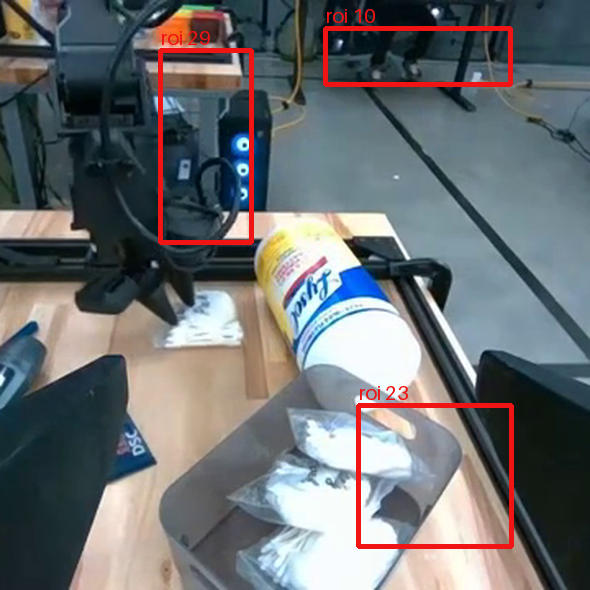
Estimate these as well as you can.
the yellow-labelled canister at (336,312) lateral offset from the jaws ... 5.4 cm right
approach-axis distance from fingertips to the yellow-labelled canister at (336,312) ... 35.1 cm
